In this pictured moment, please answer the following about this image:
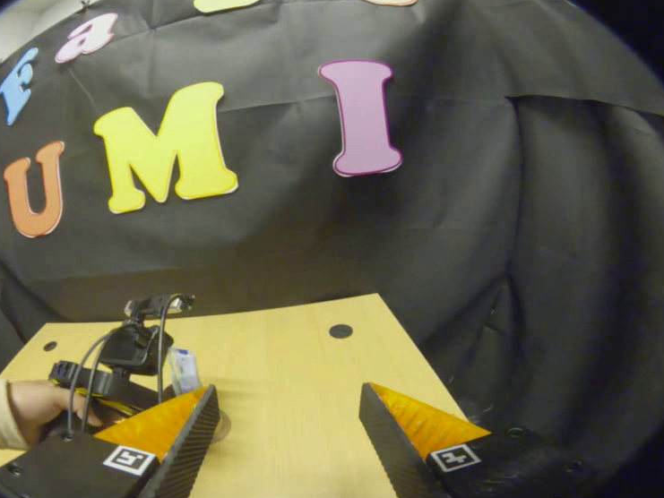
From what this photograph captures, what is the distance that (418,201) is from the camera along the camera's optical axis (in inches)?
27.16

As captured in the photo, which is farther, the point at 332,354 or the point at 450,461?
the point at 332,354

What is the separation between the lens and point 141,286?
2.068 ft

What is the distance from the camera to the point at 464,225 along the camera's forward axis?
2.355 feet

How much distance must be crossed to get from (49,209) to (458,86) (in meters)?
1.210

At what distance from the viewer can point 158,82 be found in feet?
1.677

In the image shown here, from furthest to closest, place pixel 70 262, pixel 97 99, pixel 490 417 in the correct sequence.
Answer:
pixel 490 417
pixel 70 262
pixel 97 99

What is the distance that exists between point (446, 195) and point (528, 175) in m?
0.274

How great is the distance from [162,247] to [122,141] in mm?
337

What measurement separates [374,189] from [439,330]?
0.530m

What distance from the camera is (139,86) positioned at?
502mm

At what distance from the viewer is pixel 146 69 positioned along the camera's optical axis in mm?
491

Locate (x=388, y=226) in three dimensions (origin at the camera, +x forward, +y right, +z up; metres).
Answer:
(0.701, 0.140, 0.064)

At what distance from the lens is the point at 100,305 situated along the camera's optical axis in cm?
61.7

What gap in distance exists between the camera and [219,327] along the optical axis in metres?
0.661

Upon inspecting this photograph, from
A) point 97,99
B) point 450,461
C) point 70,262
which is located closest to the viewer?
point 450,461

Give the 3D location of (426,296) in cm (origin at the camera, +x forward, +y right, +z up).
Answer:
(78.1, 27.4, -15.0)

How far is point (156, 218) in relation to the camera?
0.601 m

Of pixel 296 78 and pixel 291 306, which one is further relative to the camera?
pixel 291 306

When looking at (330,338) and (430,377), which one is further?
(330,338)

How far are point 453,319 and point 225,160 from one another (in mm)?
811

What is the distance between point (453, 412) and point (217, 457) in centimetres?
40.4

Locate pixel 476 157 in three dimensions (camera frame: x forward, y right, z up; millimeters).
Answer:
(668, 393, 279)
